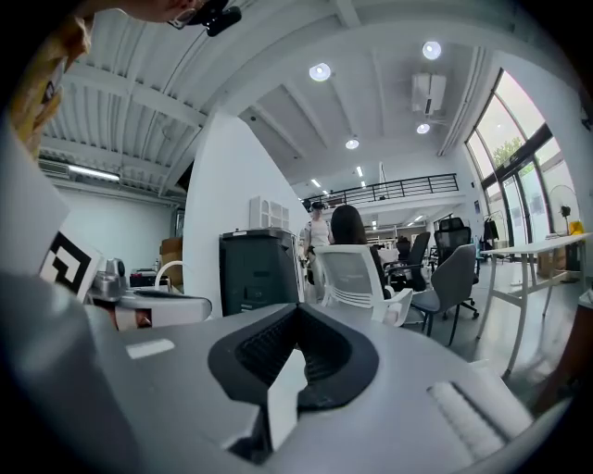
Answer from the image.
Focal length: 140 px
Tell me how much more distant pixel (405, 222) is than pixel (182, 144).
11.9 feet
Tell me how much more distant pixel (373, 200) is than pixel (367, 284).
14.0 feet
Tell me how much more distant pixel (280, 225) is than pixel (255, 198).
1.5 feet
